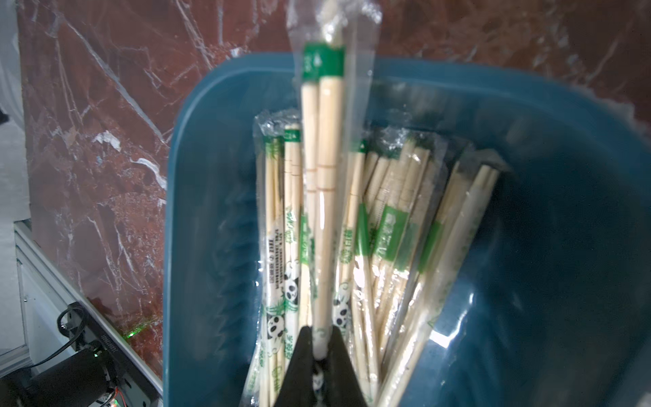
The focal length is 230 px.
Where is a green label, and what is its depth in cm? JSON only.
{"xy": [394, 218], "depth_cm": 12.0}
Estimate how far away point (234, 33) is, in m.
0.16
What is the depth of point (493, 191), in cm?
10.4
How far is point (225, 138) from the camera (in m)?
0.11
